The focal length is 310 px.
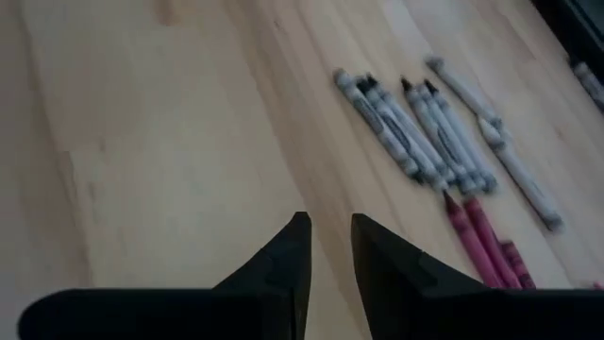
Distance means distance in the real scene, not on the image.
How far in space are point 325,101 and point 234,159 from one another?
0.07 metres

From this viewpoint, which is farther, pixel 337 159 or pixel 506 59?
pixel 506 59

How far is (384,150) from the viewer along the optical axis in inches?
7.80

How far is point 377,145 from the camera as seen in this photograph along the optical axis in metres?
0.20

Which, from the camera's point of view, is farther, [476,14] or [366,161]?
[476,14]

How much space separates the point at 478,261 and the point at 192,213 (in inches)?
6.61

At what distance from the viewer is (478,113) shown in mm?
220

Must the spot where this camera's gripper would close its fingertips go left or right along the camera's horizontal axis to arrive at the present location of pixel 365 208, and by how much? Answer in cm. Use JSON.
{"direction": "right", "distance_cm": 2.5}

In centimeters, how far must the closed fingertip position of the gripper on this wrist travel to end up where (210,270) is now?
8.1

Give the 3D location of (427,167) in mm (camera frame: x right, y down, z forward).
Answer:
(76, -3, 192)

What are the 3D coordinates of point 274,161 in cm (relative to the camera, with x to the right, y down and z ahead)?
(-1.8, -0.6, 18.1)

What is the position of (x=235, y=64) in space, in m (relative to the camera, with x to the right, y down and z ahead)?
(-0.045, -0.068, 0.196)

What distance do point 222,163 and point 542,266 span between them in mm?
209

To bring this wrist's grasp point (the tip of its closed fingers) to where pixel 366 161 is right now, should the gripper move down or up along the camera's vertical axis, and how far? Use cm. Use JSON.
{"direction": "up", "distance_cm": 2.5}

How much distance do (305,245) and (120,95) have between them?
0.506 ft

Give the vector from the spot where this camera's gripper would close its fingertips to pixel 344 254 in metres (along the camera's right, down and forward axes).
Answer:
(0.011, 0.027, 0.062)

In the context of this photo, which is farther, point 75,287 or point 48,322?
point 75,287

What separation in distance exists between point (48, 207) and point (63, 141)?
0.116 feet

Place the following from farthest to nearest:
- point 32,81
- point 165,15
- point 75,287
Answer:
point 165,15 > point 32,81 > point 75,287

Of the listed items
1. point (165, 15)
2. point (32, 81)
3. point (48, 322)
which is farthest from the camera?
point (165, 15)

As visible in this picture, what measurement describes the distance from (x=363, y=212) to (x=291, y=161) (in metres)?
0.05

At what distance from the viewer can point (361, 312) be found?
0.16 metres

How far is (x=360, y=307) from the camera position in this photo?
164 mm

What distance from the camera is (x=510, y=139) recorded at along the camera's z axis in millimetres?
216

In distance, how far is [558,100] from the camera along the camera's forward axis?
0.24 m

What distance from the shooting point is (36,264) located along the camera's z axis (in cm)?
14.1

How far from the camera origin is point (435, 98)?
0.21 metres
